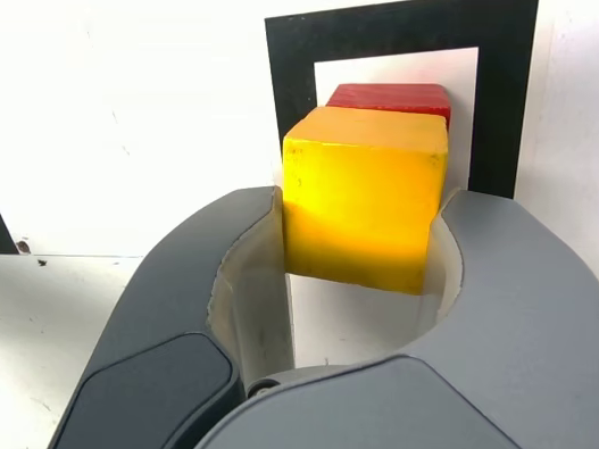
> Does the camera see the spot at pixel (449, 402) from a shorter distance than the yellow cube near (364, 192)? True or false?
true
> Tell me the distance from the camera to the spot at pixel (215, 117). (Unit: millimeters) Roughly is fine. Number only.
196
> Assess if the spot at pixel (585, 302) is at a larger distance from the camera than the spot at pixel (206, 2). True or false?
false
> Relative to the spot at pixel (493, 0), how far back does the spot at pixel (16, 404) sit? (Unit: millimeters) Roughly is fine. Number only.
175
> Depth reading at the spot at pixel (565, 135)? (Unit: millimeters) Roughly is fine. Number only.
174
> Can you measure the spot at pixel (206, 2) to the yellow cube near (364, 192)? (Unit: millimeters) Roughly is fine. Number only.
118
